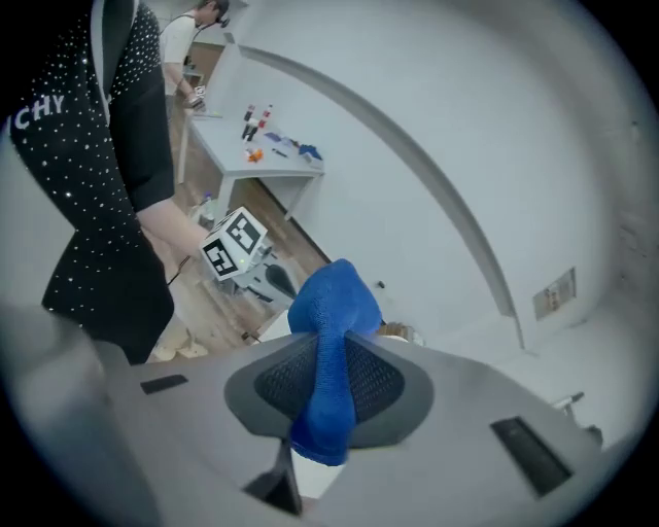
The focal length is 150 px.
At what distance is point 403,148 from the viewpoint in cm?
107.8

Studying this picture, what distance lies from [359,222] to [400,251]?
19.37 inches

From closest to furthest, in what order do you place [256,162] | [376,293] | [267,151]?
[256,162] → [267,151] → [376,293]

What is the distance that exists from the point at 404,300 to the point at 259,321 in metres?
1.489

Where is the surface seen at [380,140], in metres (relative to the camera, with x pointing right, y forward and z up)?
(0.427, 1.130, 1.025)

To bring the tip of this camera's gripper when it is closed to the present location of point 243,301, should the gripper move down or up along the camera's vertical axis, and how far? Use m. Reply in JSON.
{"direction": "down", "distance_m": 0.311}

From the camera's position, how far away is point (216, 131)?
2.616 feet

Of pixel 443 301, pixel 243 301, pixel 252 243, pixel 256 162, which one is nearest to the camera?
pixel 252 243

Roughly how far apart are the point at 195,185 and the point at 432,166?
7.797ft

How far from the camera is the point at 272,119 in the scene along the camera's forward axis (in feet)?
4.774

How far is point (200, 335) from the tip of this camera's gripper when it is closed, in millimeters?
1341

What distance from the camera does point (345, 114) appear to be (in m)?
1.144

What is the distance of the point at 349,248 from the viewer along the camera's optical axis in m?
1.714

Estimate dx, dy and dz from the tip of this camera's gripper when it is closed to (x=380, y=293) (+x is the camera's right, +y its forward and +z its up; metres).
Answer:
(0.581, 1.639, -0.359)

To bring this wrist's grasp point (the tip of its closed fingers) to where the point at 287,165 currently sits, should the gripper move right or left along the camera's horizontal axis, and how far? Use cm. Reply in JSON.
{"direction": "left", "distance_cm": 33.3}

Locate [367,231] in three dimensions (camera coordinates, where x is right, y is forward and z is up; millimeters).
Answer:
(363, 1540, 278)

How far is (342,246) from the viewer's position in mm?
1748

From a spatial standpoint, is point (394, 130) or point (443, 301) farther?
point (443, 301)

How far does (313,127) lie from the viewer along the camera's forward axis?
4.329ft

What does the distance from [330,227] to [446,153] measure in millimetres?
1289

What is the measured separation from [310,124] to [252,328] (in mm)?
2033

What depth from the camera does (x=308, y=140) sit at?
55.42 inches

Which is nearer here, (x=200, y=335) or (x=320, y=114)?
(x=200, y=335)

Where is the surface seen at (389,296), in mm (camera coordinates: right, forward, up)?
(675, 1706, -443)

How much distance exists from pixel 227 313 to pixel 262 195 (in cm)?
154.9

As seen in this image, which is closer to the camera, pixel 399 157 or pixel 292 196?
pixel 399 157

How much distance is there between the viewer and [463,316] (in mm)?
1347
